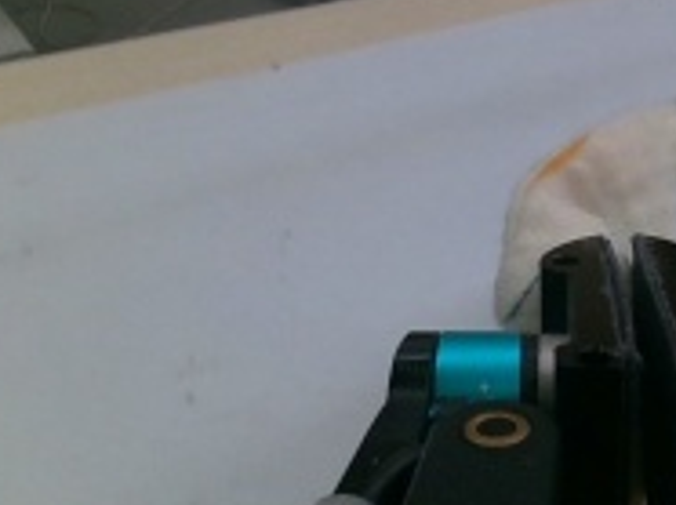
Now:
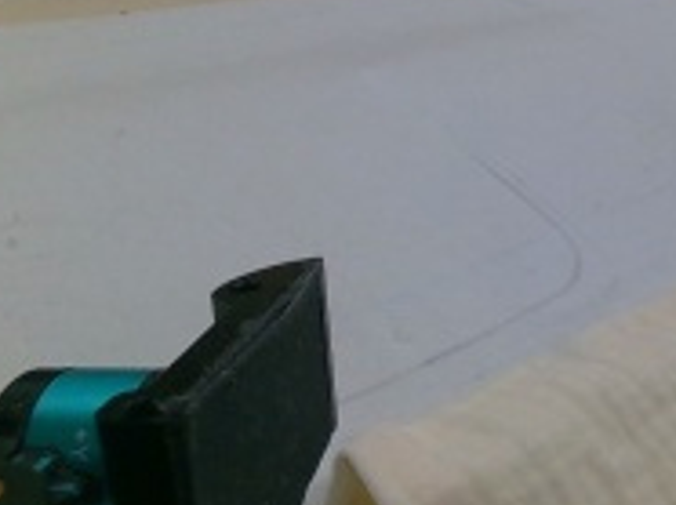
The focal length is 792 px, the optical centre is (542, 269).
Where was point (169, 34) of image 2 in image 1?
[325, 92]
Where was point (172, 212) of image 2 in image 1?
[352, 344]
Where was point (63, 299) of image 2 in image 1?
[249, 475]
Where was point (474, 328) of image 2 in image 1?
out of view
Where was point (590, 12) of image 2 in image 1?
out of view
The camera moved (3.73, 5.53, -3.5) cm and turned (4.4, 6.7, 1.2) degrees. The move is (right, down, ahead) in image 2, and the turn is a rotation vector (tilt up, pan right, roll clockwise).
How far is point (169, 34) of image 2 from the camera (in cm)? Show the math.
In image 1: (325, 92)
Lens distortion: small
Without the rotation = (325, 92) rotated by (-4.4, -6.7, -1.2) degrees = (222, 155)
Shift in y = 155 - 34 = 121 px
Pixels from centre = 155 - 269 = -114 px
Depth = (focal length × move down - pixels from centre × move ahead) / shift = (792 × 5.53 - (-114) × (-3.5)) / 121 = (4379.76 - 399) / 121 = 3980.76 / 121 = 32.9 cm
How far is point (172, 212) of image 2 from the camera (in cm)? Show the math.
In image 1: (352, 344)
Lens distortion: small
Without the rotation = (352, 344) rotated by (-4.4, -6.7, -1.2) degrees = (250, 415)
Shift in y = 415 - 212 = 203 px
Pixels from centre = 415 - 269 = 146 px
Depth = (focal length × move down - pixels from centre × move ahead) / shift = (792 × 5.53 - 146 × (-3.5)) / 203 = (4379.76 - (-511)) / 203 = 4890.76 / 203 = 24.1 cm
